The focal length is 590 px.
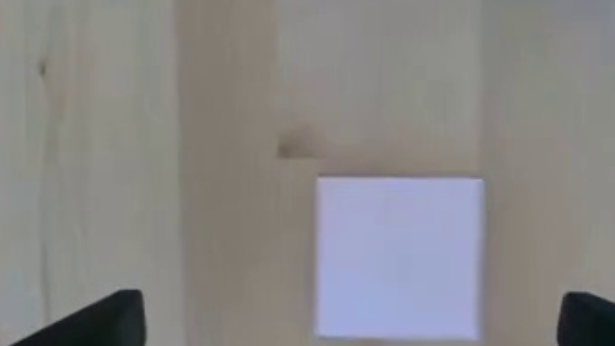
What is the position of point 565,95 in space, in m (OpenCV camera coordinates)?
(0.119, -0.036, 0.280)

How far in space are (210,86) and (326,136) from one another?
0.059m

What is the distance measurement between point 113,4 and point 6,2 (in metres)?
0.051

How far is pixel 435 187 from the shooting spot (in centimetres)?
27.8

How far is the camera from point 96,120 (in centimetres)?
28.1

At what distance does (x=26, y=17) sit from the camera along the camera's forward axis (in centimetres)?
28.0

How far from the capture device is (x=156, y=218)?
0.923 feet

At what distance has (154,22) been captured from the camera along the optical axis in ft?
0.919

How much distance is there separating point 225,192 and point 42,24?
11.7 cm

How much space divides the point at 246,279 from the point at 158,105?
0.303 ft

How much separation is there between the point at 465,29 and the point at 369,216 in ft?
0.316

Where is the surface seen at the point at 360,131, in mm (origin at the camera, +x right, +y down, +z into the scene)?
(25, -19, 280)

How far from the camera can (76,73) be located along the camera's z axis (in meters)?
0.280

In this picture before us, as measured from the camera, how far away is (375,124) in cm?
28.0

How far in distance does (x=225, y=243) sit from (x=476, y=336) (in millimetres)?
128

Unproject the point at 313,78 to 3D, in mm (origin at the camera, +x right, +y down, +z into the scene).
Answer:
(3, -43, 280)

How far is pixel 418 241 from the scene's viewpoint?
27.8cm

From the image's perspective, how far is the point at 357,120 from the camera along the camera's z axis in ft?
0.920
